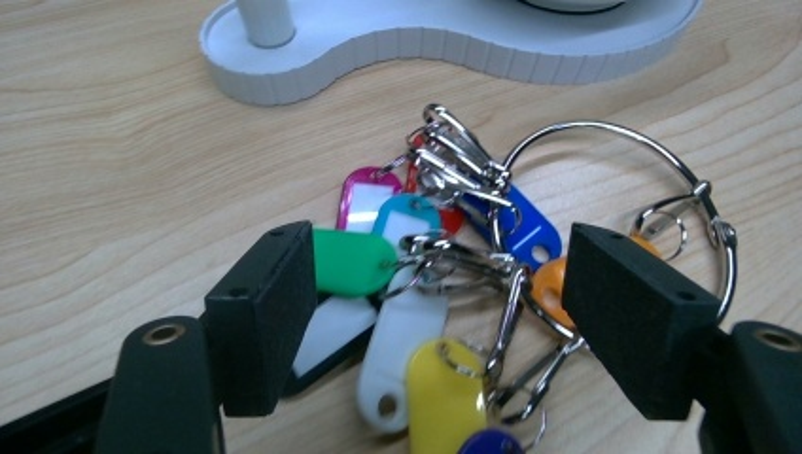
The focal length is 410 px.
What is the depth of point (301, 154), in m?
0.160
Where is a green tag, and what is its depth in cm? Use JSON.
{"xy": [354, 254], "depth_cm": 12.7}
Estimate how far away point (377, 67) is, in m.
0.186
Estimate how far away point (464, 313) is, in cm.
13.1
